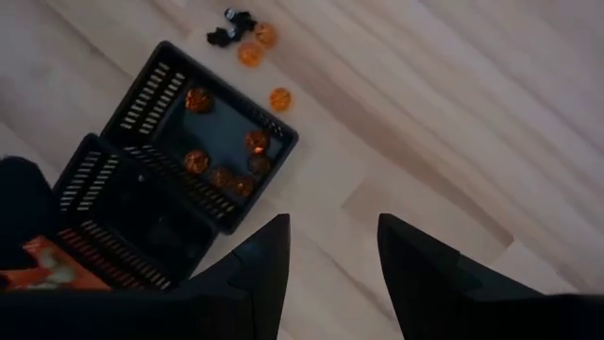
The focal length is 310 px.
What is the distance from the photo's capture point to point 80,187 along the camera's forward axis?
303 mm

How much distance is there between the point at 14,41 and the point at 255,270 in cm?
45.9

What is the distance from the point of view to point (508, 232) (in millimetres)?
301

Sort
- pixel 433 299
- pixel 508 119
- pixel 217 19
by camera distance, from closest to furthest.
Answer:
pixel 433 299 → pixel 508 119 → pixel 217 19

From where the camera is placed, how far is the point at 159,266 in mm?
327

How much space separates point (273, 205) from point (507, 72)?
0.270 metres

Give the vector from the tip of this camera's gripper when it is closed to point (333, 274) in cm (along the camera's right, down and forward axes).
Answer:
(1.9, 8.6, 20.8)

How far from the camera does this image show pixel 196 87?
1.063 ft

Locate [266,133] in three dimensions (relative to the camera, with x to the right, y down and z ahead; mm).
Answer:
(-39, -41, 317)

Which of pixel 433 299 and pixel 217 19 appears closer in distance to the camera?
pixel 433 299

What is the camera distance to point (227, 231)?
273 mm

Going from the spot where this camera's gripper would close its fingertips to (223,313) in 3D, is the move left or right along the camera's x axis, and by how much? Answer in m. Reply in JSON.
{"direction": "left", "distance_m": 0.022}

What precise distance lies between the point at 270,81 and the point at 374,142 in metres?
0.125

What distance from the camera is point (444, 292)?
0.062 m

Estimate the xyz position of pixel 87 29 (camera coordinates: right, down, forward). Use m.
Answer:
(-0.243, -0.161, 0.339)

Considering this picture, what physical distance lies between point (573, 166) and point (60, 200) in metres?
0.499

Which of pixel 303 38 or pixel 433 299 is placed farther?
pixel 303 38

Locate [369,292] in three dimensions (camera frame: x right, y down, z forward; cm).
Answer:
(6.7, 12.2, 31.4)

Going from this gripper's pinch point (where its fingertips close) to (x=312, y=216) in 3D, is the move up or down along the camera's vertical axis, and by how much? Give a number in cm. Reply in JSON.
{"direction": "down", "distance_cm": 2.7}

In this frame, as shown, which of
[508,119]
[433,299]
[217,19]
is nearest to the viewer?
[433,299]

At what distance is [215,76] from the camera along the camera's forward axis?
0.286 m

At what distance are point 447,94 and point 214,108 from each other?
0.240 metres

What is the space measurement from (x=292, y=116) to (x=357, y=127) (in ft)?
0.224

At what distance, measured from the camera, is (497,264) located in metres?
0.302

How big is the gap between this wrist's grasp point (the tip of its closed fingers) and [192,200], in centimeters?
20.1

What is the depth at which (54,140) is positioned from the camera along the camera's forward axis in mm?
342

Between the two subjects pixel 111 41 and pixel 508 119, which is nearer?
pixel 508 119
